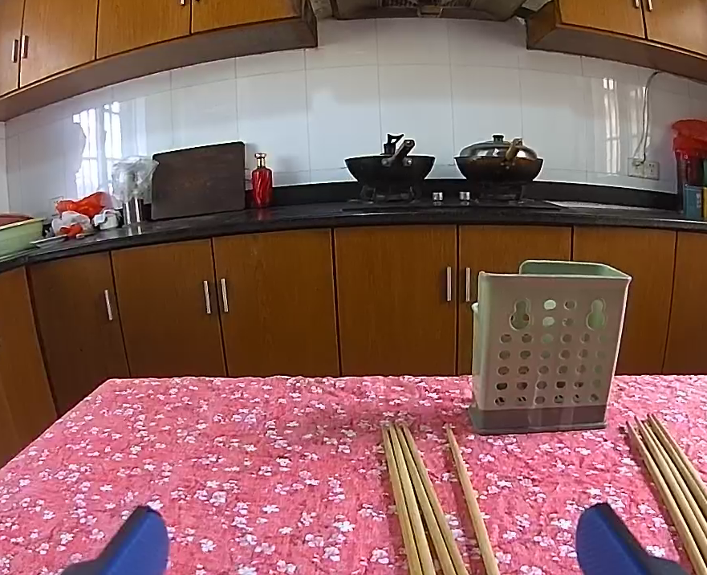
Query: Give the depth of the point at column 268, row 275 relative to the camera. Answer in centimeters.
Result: about 152.3 cm
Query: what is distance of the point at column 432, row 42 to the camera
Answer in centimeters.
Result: about 189.8 cm
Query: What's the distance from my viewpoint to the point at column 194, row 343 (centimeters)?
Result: about 157.8 cm
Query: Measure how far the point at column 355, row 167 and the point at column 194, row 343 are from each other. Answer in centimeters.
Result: about 80.5 cm
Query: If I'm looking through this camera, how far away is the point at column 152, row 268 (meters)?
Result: about 1.530 m
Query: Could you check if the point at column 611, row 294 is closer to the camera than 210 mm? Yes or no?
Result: no
